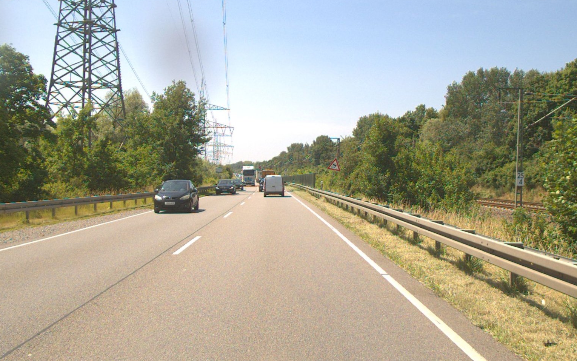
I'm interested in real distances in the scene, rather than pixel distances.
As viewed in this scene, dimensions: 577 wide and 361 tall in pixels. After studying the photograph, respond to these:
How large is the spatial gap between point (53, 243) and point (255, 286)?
7.71 metres

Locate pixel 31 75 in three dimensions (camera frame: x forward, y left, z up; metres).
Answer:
(32.95, 13.87, 5.42)

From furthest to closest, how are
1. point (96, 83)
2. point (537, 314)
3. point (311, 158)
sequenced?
point (96, 83) → point (311, 158) → point (537, 314)

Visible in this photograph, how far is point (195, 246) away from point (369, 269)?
15.4 ft

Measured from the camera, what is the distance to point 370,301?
7.52m

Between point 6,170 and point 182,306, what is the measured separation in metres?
25.3

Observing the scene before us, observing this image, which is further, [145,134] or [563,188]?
[145,134]

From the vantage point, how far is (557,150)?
13.3 meters

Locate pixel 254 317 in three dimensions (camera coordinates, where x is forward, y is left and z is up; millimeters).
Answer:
(6597, 363, -1409)

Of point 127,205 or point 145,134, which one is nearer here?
point 127,205

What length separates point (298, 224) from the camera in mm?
19535

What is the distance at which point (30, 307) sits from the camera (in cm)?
714

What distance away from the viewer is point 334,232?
16.8 meters

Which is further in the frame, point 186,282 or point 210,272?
point 210,272

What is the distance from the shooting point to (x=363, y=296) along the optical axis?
25.8ft

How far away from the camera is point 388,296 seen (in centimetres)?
795

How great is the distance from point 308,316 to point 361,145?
38.3 meters

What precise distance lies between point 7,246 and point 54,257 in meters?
2.94

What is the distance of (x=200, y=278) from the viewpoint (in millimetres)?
9349

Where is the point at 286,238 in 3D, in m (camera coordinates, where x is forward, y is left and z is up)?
(15.10, 0.06, -1.38)

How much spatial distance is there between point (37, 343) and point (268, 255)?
655cm

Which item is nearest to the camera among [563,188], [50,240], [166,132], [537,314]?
[537,314]

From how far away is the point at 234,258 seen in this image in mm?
11572
